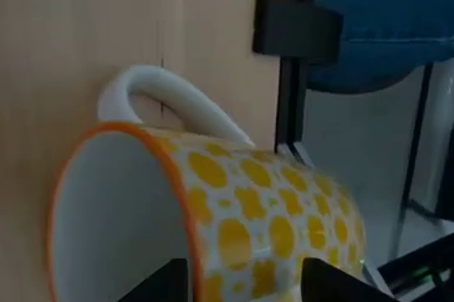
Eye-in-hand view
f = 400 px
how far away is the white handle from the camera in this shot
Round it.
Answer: Around 16 cm.
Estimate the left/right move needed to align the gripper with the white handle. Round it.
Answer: That's 4 cm to the left.
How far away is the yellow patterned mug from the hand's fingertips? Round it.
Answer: Estimated at 3 cm.
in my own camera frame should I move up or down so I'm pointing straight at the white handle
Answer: It has to go up to point at the white handle.
